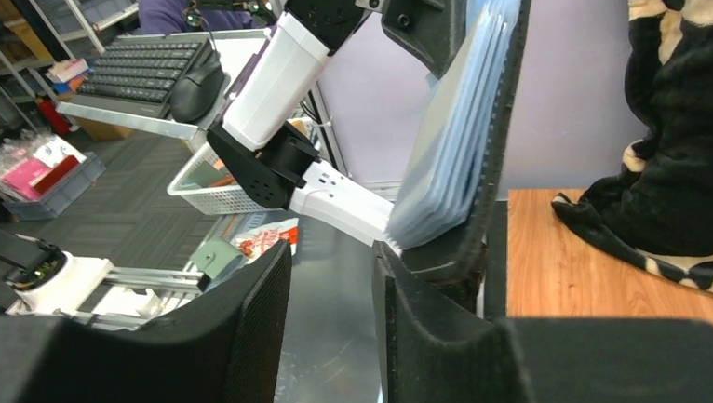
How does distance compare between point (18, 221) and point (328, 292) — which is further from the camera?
point (18, 221)

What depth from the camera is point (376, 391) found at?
539 mm

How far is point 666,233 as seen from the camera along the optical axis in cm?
53.5

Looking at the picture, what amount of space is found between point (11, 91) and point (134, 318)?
4.726 metres

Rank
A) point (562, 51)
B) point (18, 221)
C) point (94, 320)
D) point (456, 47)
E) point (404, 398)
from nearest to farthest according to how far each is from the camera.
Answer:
1. point (404, 398)
2. point (456, 47)
3. point (562, 51)
4. point (94, 320)
5. point (18, 221)

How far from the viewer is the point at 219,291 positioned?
0.093 m

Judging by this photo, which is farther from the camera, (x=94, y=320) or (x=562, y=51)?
(x=94, y=320)

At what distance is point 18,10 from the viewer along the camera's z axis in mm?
3408

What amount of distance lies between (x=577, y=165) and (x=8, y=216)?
12.719 ft

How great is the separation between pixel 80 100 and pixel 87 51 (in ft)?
12.183

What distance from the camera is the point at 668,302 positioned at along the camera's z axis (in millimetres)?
531

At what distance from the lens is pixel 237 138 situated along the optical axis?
44.9cm

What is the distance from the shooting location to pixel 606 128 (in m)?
0.664

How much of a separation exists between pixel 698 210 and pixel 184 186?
2.909 feet

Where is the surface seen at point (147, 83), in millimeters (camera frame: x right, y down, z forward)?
(-316, -179, 593)

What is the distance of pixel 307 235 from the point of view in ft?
2.657

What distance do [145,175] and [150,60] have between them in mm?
2698

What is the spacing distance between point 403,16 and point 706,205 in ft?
1.644

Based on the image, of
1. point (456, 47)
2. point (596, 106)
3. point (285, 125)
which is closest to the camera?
point (456, 47)

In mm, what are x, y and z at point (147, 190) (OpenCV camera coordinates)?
(-1497, -80, 2823)

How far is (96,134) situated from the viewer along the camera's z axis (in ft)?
12.480

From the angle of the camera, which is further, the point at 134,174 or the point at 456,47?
the point at 134,174

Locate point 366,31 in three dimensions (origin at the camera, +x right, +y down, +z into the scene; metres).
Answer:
(0.016, -0.282, 0.659)
